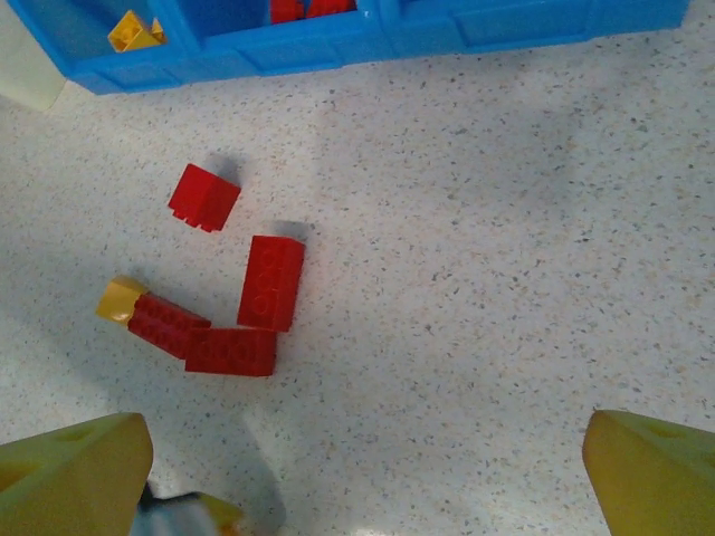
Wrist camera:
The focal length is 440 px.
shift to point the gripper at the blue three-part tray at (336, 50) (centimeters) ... left by 1.7, up by 7.6
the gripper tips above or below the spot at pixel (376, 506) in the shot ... above
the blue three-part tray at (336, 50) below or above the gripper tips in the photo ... above
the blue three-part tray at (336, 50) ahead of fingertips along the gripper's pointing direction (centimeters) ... 25.2
